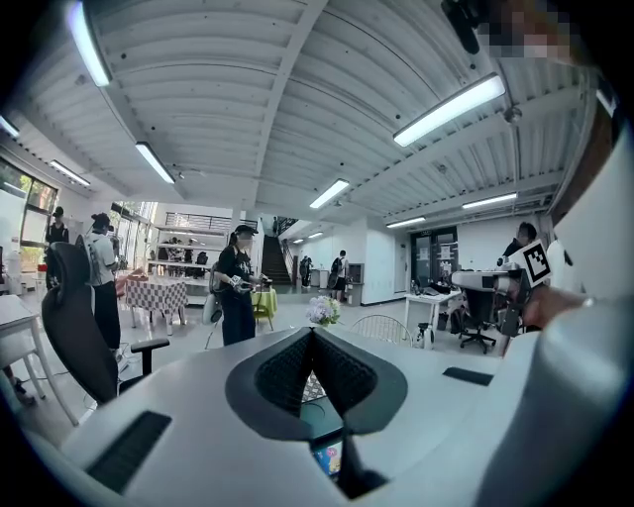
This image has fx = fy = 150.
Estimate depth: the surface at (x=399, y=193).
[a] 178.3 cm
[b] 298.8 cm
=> [b]
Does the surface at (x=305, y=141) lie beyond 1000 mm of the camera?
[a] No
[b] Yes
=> [b]
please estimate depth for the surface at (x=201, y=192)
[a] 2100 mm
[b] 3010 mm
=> [b]
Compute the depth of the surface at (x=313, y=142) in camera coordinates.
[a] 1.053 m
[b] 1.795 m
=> [b]
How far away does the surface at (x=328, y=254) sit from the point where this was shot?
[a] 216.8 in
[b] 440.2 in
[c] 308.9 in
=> [a]
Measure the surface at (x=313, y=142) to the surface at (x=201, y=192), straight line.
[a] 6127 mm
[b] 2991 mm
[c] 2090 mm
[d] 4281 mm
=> [b]
